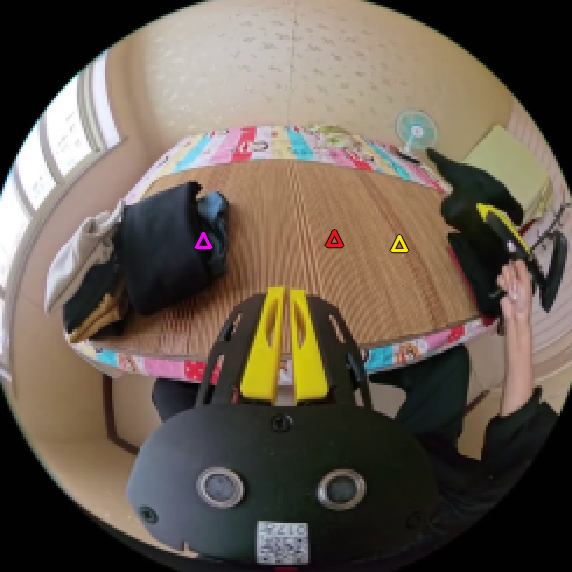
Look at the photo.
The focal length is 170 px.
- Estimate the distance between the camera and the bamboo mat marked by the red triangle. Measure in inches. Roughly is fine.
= 17
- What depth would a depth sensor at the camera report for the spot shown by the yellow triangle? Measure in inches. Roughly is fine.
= 18
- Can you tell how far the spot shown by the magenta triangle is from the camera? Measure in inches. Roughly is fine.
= 13
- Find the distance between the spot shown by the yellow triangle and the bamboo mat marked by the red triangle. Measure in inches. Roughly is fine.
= 9
